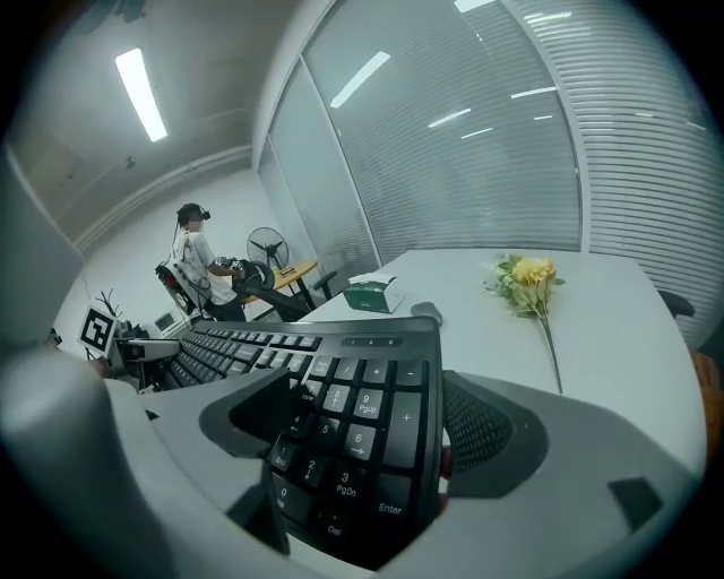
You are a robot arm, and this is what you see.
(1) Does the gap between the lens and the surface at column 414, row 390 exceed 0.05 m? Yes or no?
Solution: Yes
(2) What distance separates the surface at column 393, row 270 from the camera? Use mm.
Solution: About 740 mm.
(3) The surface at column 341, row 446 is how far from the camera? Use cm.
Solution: Estimated at 7 cm.
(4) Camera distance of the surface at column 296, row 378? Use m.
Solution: Its depth is about 0.10 m.
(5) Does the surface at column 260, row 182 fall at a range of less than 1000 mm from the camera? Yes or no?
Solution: No
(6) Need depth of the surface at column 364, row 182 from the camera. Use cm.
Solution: 93 cm or so.
